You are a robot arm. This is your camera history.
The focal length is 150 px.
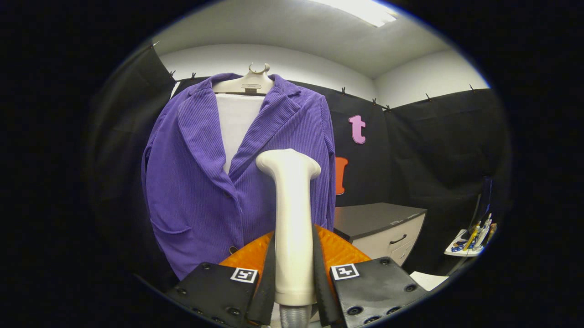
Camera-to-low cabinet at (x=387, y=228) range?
~36.6 centimetres
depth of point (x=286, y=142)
~28.4 centimetres
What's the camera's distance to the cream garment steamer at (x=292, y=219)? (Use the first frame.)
~12.1 centimetres
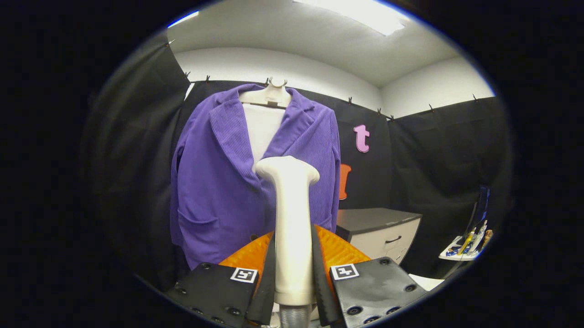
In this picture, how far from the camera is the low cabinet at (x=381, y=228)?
~41.7 centimetres
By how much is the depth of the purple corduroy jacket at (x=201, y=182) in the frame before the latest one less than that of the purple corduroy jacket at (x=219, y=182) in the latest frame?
7.3 centimetres
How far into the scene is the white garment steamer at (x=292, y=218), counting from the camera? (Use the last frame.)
~12.2 centimetres
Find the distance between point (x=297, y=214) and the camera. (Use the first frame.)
~12.5 centimetres
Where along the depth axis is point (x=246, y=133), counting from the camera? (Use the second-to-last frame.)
~25.4 centimetres
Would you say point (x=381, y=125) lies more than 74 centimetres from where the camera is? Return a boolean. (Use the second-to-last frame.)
true
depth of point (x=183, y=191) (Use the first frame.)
~21.1 centimetres
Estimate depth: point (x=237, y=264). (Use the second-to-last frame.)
~7.5 centimetres
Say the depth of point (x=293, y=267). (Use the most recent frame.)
~8.2 centimetres
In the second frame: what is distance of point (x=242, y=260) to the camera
~8.0 centimetres
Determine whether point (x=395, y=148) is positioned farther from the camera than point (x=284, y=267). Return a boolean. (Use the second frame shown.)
true
